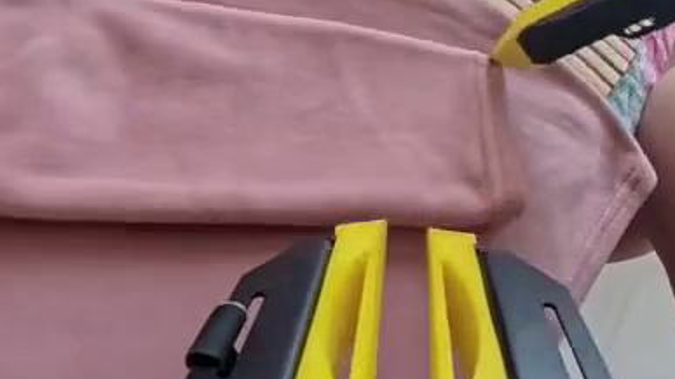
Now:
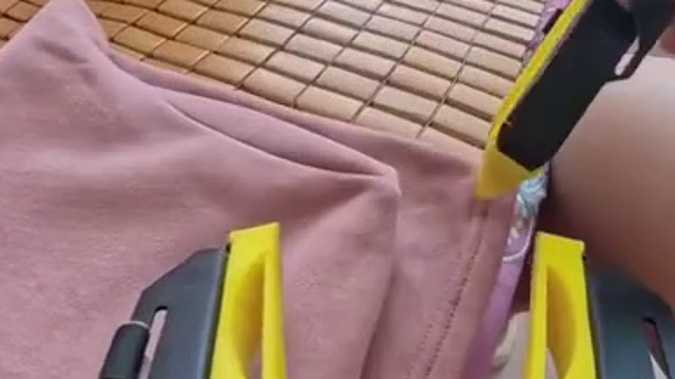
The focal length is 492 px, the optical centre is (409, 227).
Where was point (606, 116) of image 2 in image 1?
out of view
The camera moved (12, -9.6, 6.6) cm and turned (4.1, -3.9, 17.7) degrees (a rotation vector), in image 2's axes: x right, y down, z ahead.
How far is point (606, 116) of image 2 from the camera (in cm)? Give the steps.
Same point in image 1: out of view, so can't triangulate
Depth ~ 35.2 cm
